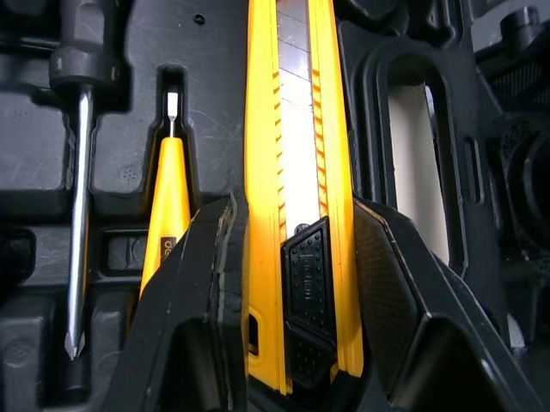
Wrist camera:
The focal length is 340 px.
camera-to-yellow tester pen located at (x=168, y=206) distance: 9.8 cm
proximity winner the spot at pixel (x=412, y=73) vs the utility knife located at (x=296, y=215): the utility knife located at (x=296, y=215)
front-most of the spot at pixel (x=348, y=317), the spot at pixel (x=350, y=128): the spot at pixel (x=348, y=317)
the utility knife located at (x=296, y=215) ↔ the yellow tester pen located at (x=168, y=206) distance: 3.7 cm
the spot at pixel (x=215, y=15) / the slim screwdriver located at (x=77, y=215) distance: 7.9 cm
